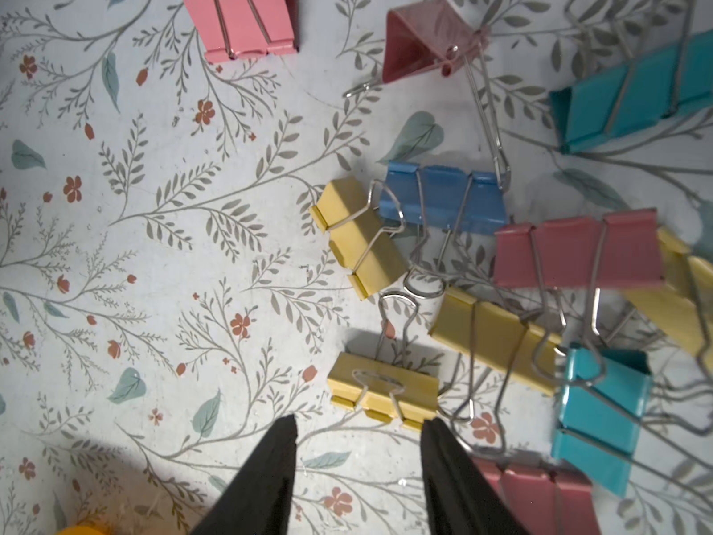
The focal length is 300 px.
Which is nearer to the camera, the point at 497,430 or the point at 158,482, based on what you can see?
the point at 497,430

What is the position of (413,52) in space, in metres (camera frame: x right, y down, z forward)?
(0.019, -0.066, 0.098)

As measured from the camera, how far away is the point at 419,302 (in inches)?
5.84

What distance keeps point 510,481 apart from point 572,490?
0.026 metres

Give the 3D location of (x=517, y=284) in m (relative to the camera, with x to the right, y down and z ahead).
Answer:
(0.064, 0.006, 0.120)

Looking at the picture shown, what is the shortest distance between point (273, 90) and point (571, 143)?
0.462 ft

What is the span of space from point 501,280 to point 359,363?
75 millimetres

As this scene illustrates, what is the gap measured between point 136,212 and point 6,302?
13.5cm

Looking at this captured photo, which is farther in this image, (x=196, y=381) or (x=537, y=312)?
(x=196, y=381)

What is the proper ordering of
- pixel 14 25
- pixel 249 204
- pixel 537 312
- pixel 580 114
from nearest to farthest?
pixel 580 114 → pixel 537 312 → pixel 249 204 → pixel 14 25

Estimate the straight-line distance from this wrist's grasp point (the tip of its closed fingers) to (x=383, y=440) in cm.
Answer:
7.3

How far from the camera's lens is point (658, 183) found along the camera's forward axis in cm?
12.0

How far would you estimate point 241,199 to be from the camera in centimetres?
16.7

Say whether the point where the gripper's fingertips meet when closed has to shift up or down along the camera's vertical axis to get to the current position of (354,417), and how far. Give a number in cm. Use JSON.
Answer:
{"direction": "down", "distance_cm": 2.6}

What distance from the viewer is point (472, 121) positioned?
13.5 cm

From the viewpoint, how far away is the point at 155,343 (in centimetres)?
19.0

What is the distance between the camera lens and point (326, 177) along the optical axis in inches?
6.04

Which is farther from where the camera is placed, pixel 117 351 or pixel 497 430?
pixel 117 351

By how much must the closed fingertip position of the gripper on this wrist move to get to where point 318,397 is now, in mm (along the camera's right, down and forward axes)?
(-23, 17, 70)

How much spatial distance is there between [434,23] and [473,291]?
101 mm

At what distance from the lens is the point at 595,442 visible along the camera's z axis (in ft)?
0.399

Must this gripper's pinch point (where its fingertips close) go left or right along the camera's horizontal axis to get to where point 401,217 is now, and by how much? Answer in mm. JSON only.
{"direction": "right", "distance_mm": 18}

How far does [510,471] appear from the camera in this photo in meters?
0.139

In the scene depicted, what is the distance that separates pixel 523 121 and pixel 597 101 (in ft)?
0.086

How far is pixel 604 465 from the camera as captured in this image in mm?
121

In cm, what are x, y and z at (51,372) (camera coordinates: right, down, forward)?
(-21.4, 6.9, 21.5)

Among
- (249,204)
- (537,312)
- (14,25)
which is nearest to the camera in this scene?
(537,312)
